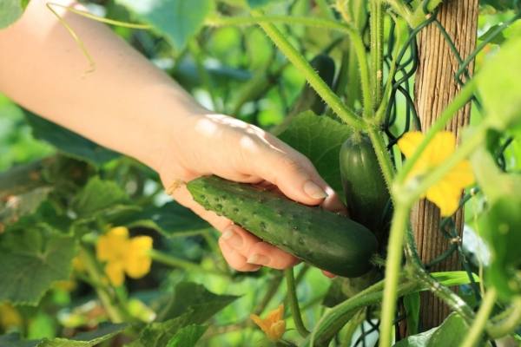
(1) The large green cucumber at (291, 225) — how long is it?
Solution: About 125 mm.
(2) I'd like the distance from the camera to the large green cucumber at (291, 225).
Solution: About 842 mm.
